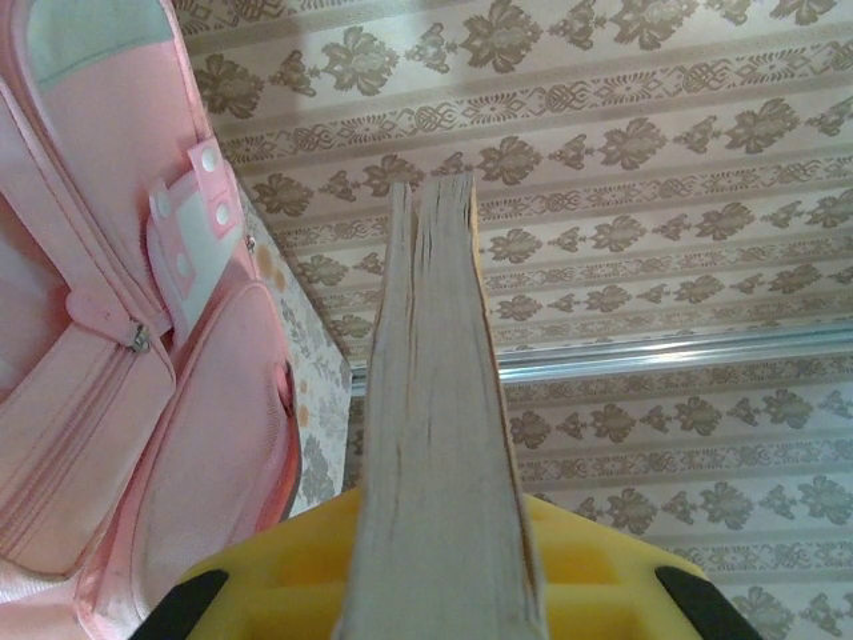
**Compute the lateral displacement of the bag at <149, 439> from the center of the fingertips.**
122 millimeters left, approximately.

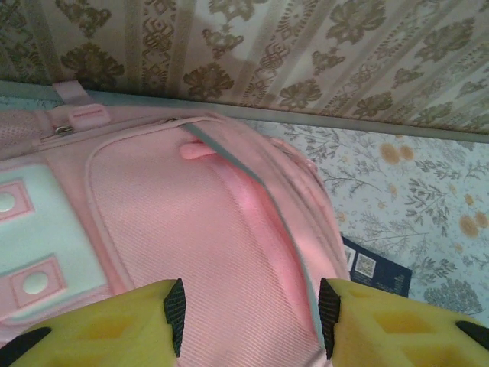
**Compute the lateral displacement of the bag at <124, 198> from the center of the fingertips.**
94 millimeters left, approximately.

